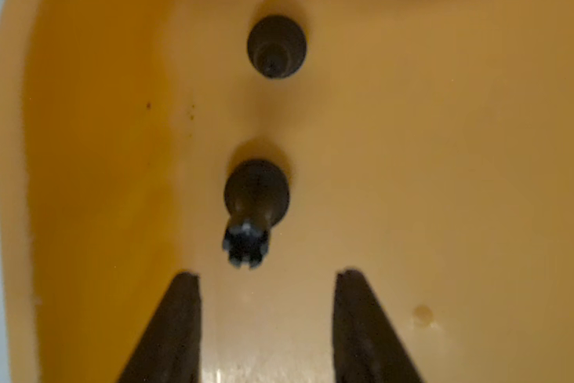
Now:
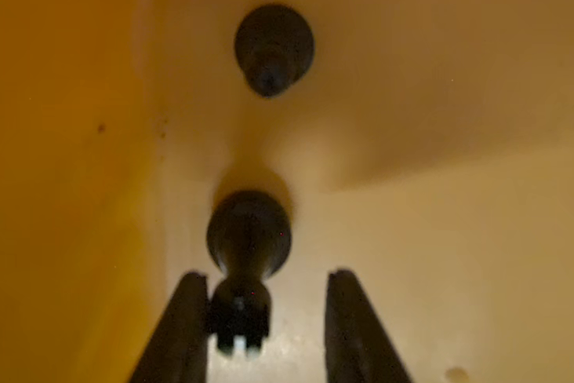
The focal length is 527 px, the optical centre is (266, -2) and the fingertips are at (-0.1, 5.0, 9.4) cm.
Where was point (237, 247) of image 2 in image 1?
[248, 191]
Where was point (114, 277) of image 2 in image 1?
[151, 228]
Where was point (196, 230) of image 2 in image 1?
[215, 189]
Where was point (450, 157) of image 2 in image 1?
[412, 132]
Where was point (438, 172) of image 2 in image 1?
[403, 142]
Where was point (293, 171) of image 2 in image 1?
[291, 141]
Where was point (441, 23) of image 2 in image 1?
[403, 26]
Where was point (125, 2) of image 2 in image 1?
[166, 12]
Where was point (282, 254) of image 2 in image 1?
[283, 208]
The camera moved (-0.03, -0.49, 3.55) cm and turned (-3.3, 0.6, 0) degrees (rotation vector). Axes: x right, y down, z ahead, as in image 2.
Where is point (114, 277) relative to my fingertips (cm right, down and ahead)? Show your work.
Same point in image 1: (151, 228)
Lens distortion: small
With the camera's turn undone = (151, 228) rotated by (3.3, -0.6, 0) degrees = (148, 193)
Disparity in y = 193 − 277 = -84 px
Pixels from centre = 193 − (-2) = 195 px
Depth = (focal length × move down − pixels from centre × move ahead) / disparity = (527 × (-0.49) − 195 × 3.55) / (-84) = (-258.23 − 692.25) / (-84) = -950.48 / (-84) = 11.3 cm
Right of the camera ≈ -3.3 cm
Down from the camera ≈ 5.6 cm
Offset = (right, down, depth) − fingertips = (-3.3, 5.6, 11.3) − (-0.1, 5.0, 9.4) = (-3.2, 0.6, 1.9) cm
If I closed now, would that point be between the fingertips? maybe
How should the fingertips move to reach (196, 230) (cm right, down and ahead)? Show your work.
Same point in image 1: (215, 189)
Lens distortion: small
With the camera's turn undone = (215, 189) rotated by (3.3, -0.6, 0) degrees = (210, 156)
Disparity in y = 156 − 230 = -74 px
Pixels from centre = 156 − (-2) = 158 px
Depth = (focal length × move down − pixels from centre × move ahead) / disparity = (527 × (-0.49) − 158 × 3.55) / (-74) = (-258.23 − 560.9) / (-74) = -819.13 / (-74) = 11.1 cm
Right of the camera ≈ -1.5 cm
Down from the camera ≈ 4.5 cm
Offset = (right, down, depth) − fingertips = (-1.5, 4.5, 11.1) − (-0.1, 5.0, 9.4) = (-1.4, -0.5, 1.7) cm
If I closed now, would that point be between the fingertips? no
